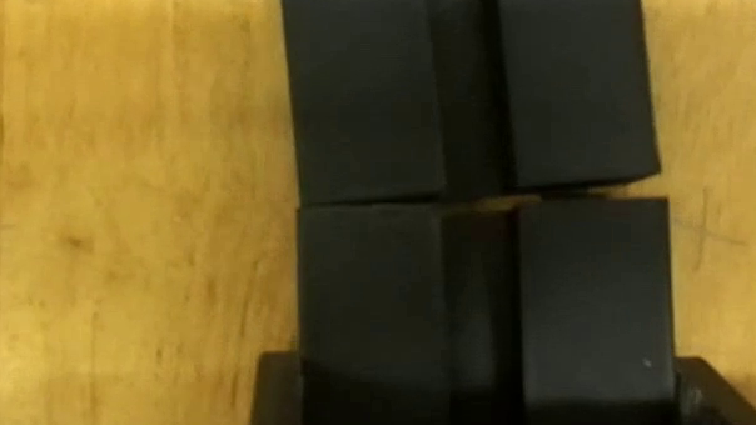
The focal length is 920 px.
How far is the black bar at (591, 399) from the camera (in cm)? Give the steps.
Actual size: about 2.4 cm
Edges: (526, 402), (673, 397)
Size in the image = sqrt((673 - 526)^2 + (402 - 397)^2) = 147 px
Distance from the camera = focal length * actual size / size in the image = 920 * 2.4 / 147 = 15.0 cm
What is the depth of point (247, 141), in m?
0.174
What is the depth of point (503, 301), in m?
0.158
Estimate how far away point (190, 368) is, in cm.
17.2
